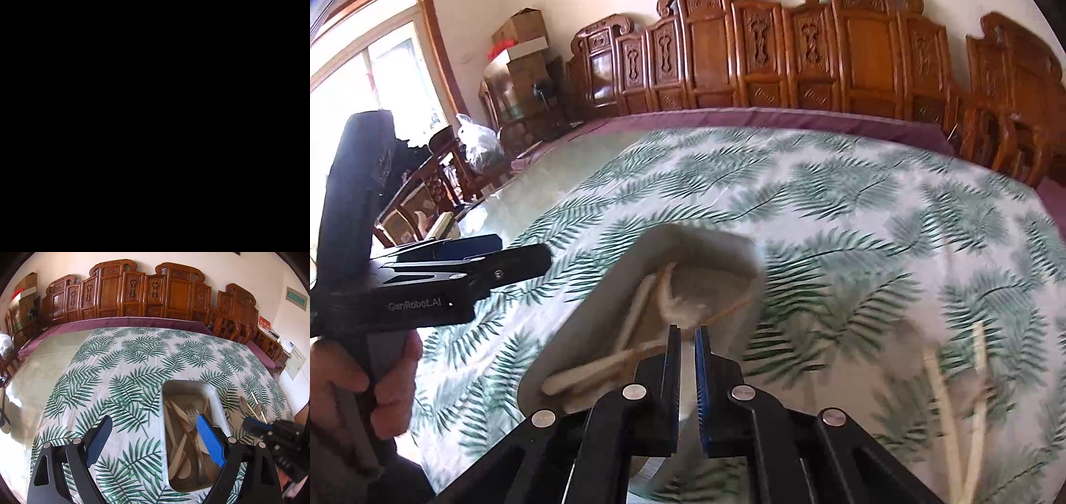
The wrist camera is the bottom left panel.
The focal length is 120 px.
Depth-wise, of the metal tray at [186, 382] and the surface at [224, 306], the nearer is the metal tray at [186, 382].
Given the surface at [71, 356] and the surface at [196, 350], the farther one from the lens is the surface at [196, 350].
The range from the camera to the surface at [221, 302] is nine hundred fifty millimetres.
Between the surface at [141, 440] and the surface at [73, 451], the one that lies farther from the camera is the surface at [141, 440].
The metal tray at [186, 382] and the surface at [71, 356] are four hundred nine millimetres apart.
